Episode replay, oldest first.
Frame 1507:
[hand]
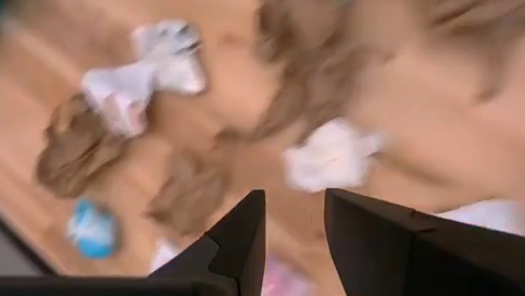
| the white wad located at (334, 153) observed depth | 29.1 cm |
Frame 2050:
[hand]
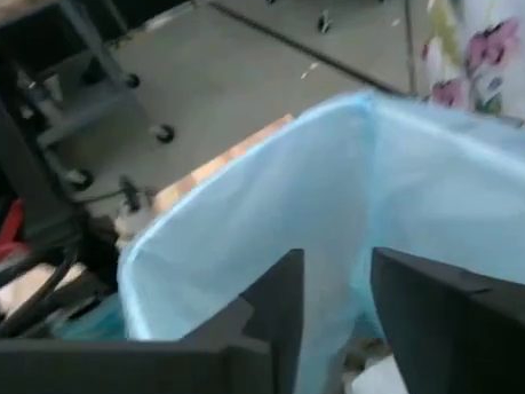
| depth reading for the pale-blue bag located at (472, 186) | 17.6 cm |
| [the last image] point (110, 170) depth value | 250.3 cm |
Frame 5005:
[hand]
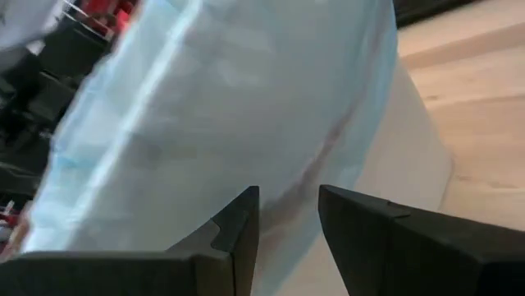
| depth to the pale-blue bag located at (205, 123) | 9.5 cm |
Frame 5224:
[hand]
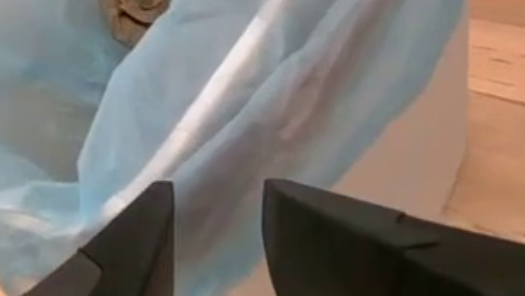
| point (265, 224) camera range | 10.8 cm |
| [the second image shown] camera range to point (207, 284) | 23.6 cm |
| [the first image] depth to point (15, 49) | 41.3 cm |
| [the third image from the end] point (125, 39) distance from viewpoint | 409.9 cm |
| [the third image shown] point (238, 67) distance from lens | 9.5 cm |
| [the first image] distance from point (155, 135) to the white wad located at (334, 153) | 18.1 cm |
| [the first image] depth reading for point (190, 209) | 33.3 cm |
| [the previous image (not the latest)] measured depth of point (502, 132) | 25.2 cm |
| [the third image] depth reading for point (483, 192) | 24.3 cm |
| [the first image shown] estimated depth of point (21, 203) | 40.6 cm |
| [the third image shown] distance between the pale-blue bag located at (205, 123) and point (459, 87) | 32.0 cm |
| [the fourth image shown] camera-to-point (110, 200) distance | 11.9 cm |
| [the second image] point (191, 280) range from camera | 22.9 cm |
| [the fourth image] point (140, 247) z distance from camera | 7.7 cm |
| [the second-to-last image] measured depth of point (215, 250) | 6.1 cm |
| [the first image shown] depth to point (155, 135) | 35.7 cm |
